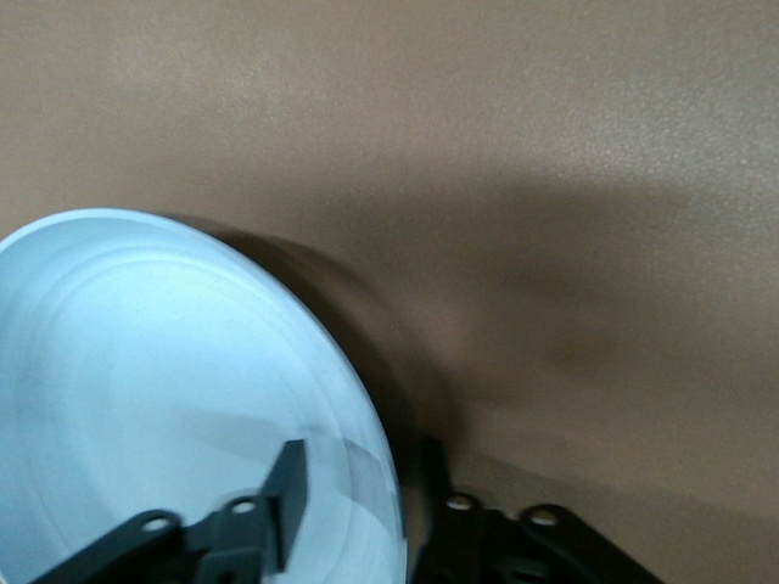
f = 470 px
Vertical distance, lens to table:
0.139 meters.
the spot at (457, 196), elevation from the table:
0.000 meters.
